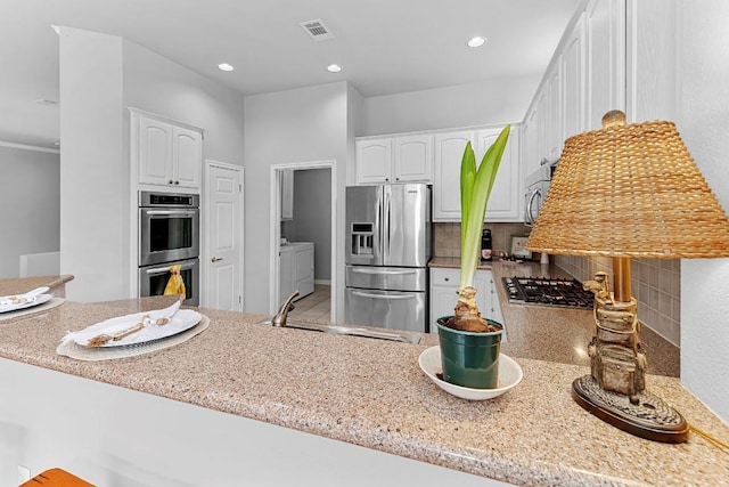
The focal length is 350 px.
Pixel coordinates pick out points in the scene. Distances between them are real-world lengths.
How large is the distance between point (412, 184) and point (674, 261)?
263cm

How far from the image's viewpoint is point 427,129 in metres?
4.29

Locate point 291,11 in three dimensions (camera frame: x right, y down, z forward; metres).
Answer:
(-0.56, -1.78, 2.68)

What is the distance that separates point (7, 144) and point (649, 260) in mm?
9435

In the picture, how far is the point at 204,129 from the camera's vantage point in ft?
12.4

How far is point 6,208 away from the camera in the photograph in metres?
6.41

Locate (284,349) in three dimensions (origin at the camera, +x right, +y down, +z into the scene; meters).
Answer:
(-0.20, 0.26, 0.85)

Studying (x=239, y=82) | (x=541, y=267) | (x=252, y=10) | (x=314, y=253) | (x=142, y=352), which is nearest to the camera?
(x=142, y=352)

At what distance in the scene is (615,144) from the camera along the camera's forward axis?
1.73 ft

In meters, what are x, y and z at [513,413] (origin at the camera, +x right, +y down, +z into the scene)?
(0.24, 0.28, 0.57)

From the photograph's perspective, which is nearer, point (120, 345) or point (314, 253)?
point (120, 345)

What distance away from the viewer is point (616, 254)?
1.60ft

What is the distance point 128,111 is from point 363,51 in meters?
2.13

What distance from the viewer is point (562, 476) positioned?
44 centimetres

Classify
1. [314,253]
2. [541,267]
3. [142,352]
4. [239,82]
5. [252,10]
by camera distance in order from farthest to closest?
[314,253]
[239,82]
[541,267]
[252,10]
[142,352]

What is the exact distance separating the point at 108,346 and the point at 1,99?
5.75m

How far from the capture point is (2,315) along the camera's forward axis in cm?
112

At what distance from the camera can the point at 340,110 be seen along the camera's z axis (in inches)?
157

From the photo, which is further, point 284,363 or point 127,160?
point 127,160

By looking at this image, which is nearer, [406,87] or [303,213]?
[406,87]

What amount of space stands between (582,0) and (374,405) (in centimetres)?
219

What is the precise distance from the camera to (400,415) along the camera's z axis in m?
0.56

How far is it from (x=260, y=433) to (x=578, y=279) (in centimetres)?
250
